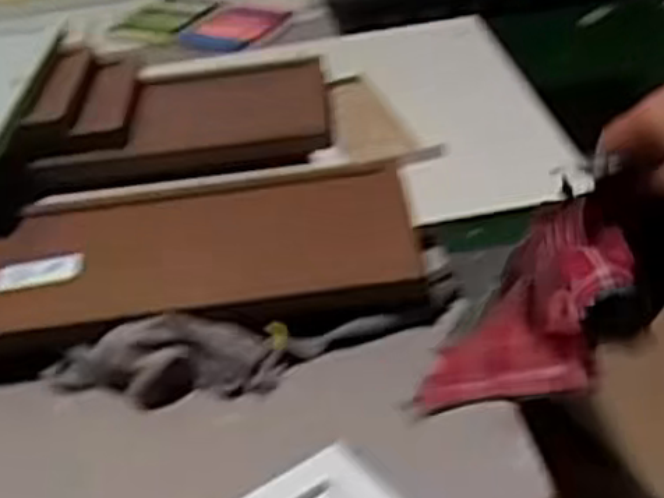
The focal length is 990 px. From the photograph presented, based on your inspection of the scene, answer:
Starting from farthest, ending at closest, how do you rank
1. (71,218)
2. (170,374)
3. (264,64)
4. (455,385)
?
1. (264,64)
2. (71,218)
3. (170,374)
4. (455,385)

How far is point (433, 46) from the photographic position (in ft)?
4.384

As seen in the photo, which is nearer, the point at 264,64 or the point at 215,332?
the point at 215,332

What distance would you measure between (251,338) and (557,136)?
46.8cm

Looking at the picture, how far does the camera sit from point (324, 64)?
126.1 cm

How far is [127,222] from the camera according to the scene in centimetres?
103.8

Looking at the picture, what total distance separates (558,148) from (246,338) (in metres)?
0.453

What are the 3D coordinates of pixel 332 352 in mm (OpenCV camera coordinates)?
(1, 94, 908)

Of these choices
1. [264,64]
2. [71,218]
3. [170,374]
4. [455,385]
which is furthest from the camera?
[264,64]

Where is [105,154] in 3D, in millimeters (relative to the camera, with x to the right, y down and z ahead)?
(-245, -104, 1084)

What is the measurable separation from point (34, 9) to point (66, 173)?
516mm

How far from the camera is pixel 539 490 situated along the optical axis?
757 millimetres

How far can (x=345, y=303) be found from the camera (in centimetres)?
91.5

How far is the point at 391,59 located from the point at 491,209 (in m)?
0.367

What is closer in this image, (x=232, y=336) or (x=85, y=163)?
(x=232, y=336)

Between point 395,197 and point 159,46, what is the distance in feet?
1.897

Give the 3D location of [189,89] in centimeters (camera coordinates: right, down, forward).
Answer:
(-17.3, -19.4, 120.9)

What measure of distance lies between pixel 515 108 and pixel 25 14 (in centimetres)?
76.3

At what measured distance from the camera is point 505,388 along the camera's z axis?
21.89 inches

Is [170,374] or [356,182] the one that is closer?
[170,374]

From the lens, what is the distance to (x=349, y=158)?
3.587ft

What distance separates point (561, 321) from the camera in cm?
57.6

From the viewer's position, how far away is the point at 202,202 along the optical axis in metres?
1.056
